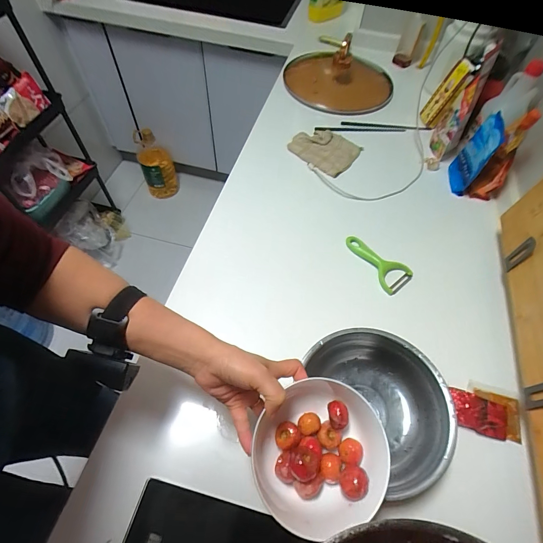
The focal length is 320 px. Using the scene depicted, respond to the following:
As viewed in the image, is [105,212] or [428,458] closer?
[428,458]

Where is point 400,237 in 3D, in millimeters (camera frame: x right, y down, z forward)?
(324, -86, 803)

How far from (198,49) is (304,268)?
888 mm

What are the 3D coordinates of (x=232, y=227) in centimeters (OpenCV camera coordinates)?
(-13.9, -15.7, 114.5)

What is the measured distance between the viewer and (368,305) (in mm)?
1011

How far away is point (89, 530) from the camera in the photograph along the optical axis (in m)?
0.381

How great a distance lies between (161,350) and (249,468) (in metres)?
0.218

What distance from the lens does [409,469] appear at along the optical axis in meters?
0.397

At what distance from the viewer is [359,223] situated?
0.808m

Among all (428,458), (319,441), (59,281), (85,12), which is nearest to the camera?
(59,281)

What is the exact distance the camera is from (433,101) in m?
0.805

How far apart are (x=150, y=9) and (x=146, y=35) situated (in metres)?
0.105

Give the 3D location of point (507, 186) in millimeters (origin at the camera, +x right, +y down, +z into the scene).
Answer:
(513, -185, 694)

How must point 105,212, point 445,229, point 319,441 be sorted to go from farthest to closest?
point 105,212
point 445,229
point 319,441

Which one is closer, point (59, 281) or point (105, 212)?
point (59, 281)

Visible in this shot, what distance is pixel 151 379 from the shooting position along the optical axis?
47.9 centimetres

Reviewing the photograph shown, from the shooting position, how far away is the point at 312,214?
2.808 feet

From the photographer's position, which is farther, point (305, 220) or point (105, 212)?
point (105, 212)

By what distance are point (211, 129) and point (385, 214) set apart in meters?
1.069

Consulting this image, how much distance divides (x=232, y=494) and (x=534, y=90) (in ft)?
2.884

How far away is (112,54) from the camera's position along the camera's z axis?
1.285 metres

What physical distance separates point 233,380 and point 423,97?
85.1cm

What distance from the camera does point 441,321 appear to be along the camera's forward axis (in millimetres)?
900
